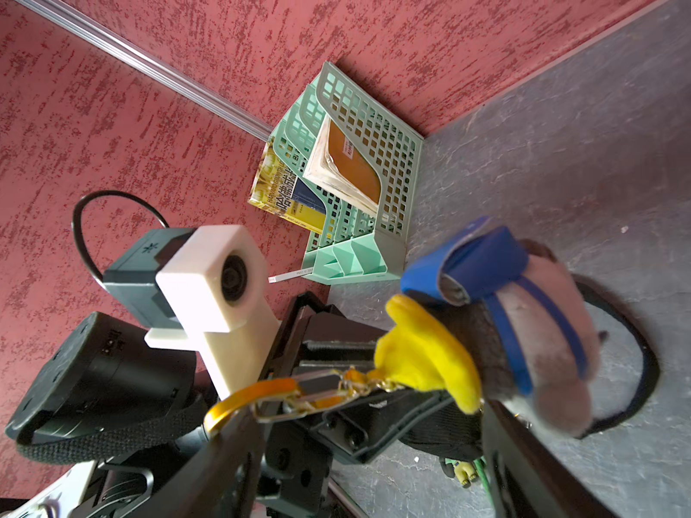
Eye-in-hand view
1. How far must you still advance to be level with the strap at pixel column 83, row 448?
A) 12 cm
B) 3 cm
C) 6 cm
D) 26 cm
B)
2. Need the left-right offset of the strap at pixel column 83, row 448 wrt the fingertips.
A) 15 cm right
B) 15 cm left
B)
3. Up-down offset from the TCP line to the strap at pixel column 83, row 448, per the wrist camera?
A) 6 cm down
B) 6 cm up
A)
